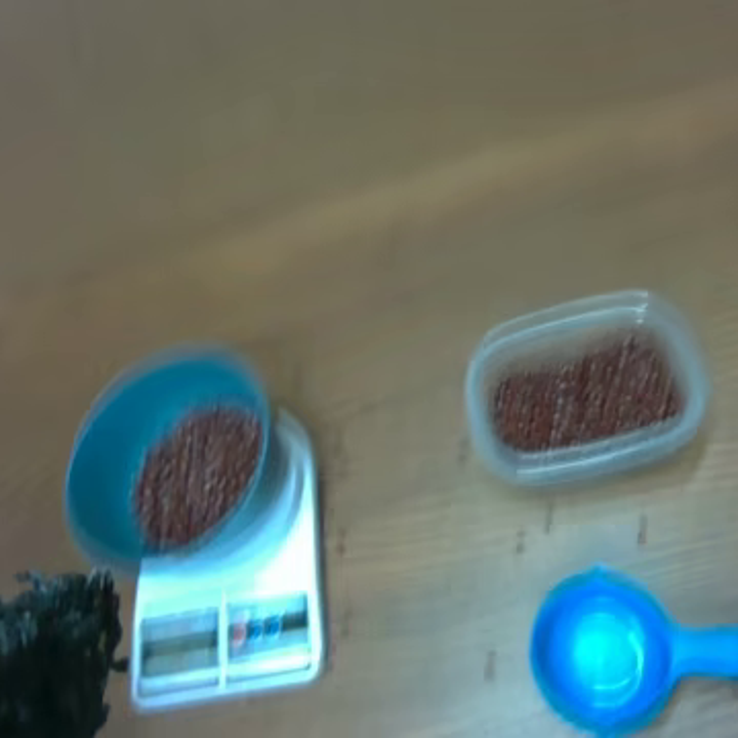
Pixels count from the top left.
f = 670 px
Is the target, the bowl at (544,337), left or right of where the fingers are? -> Right.
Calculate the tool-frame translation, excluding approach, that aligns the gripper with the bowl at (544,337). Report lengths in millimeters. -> Right by 72 millimeters; down by 120 millimeters.
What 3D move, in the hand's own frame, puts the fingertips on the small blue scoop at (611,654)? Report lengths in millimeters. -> Right by 107 millimeters; down by 280 millimeters; forward by 244 millimeters.
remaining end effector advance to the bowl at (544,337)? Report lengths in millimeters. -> 399 millimeters.
